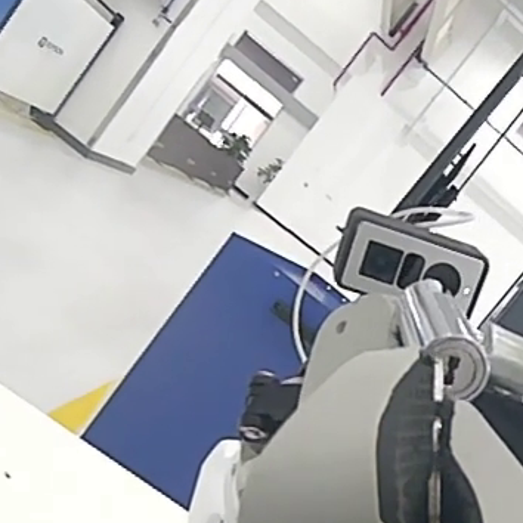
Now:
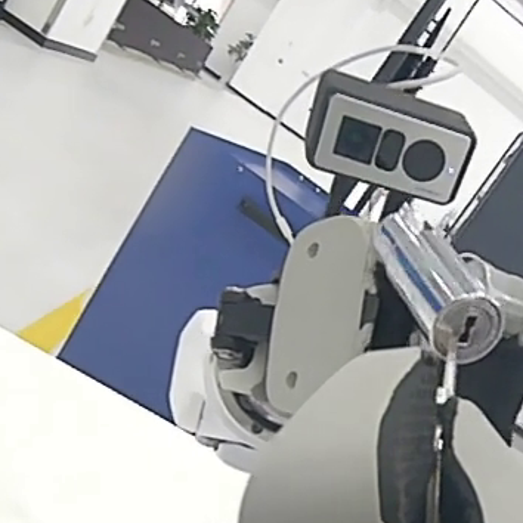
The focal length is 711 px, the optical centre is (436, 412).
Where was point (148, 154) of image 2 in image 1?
[179, 259]
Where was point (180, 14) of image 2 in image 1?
[217, 137]
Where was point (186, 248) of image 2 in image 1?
[218, 345]
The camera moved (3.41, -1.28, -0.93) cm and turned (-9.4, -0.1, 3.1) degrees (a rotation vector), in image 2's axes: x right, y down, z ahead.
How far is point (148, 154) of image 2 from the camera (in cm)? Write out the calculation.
Same point in image 1: (179, 259)
Lens distortion: small
With the camera's turn undone = (179, 259) rotated by (9.4, 0.1, -3.1) degrees = (156, 147)
Disparity in x = 156 - 148 = 8 px, too small to triangulate
Depth by eye ≈ 453.8 cm
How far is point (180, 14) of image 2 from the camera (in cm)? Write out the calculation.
Same point in image 1: (217, 137)
Lens distortion: too large to triangulate
Depth by eye ≈ 630.6 cm
